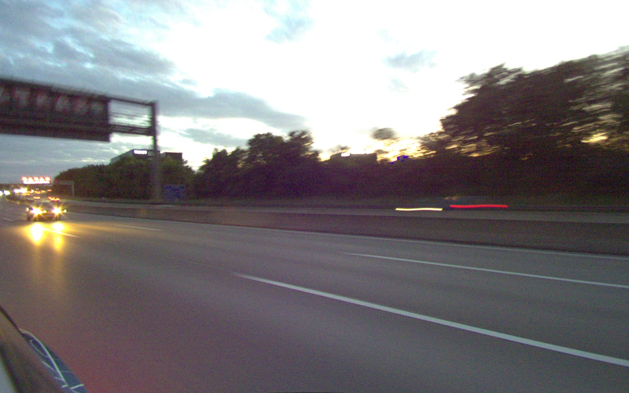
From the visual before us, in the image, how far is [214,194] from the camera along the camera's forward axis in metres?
71.2

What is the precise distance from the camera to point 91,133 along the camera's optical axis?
26978 mm

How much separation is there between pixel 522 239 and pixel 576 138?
27.6m

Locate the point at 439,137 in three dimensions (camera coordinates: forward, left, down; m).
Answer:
(37.66, -15.01, -6.49)

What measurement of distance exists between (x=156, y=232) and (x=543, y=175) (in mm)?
33491

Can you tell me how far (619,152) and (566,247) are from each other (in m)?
27.0

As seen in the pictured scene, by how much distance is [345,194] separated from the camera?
45063mm

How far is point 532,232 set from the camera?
32.3 feet

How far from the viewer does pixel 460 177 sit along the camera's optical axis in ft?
117

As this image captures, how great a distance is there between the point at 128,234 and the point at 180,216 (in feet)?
30.7

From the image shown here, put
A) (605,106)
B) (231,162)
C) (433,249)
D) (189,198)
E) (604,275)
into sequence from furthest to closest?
(189,198), (231,162), (605,106), (433,249), (604,275)

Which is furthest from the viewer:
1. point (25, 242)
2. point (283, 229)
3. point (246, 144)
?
point (246, 144)

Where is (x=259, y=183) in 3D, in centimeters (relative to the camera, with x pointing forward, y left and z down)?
(5682, 867, -195)

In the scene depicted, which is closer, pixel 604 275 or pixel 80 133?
pixel 604 275

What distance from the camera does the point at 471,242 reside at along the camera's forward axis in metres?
10.9

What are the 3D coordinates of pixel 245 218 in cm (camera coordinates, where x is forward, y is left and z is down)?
(1884, 371, 128)

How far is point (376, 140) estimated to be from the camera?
4191cm

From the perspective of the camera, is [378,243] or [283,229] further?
[283,229]

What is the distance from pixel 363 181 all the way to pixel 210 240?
33971 millimetres

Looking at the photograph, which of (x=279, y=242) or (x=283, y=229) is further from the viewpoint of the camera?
(x=283, y=229)

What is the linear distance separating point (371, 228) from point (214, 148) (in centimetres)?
6497

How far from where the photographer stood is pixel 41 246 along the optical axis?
11132mm

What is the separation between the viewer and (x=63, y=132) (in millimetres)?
25596
